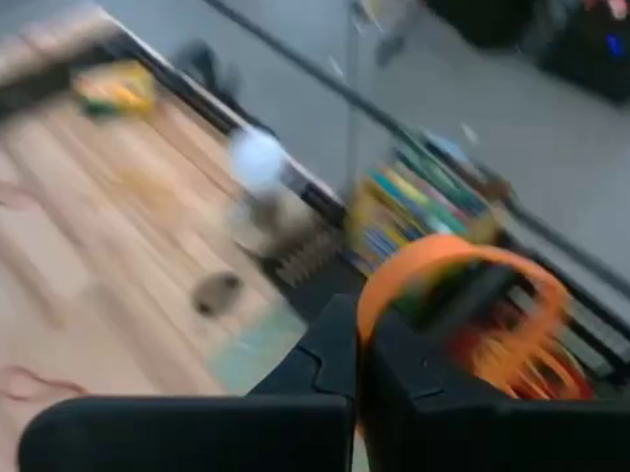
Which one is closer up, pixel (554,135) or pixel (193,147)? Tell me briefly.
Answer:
The closer one is pixel (193,147).
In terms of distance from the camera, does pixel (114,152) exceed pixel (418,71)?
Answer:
Nope
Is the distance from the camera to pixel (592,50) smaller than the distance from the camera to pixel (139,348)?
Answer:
Nope
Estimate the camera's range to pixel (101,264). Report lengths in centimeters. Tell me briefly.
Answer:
It's about 49.5cm away.
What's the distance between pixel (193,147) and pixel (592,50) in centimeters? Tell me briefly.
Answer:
Around 213.0cm, point to point.
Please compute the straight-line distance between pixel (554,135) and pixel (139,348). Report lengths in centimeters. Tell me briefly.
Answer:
198.8cm
